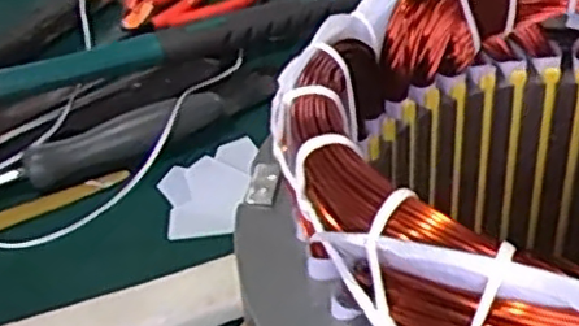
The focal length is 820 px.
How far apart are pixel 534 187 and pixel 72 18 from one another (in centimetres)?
37.6

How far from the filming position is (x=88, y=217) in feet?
1.316

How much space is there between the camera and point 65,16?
1.745 feet

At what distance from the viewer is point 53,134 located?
1.424 feet

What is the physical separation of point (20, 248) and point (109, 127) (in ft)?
0.248

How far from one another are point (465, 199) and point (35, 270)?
0.224 meters

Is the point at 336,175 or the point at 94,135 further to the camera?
the point at 94,135

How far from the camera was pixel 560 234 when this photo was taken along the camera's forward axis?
250 mm

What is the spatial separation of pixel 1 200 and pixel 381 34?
0.275 m

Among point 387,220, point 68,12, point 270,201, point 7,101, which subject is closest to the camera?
point 387,220

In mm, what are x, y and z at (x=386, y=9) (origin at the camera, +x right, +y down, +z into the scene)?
(24, -37, 197)

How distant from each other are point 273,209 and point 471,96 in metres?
0.069

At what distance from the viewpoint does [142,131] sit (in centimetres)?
42.8

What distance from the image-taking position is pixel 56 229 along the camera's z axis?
0.395 metres

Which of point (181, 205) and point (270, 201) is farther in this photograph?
point (181, 205)

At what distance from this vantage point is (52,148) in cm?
41.9

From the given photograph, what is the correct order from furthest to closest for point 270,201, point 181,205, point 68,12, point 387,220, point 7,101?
point 68,12, point 7,101, point 181,205, point 270,201, point 387,220

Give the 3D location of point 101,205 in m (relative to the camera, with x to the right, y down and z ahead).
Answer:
(-0.092, 0.021, 0.407)

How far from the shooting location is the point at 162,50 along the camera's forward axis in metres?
0.479

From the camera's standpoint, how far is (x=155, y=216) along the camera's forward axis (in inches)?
15.81

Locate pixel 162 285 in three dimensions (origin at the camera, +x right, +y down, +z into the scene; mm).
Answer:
(-51, 49, 335)

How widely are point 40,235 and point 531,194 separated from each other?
0.243 meters
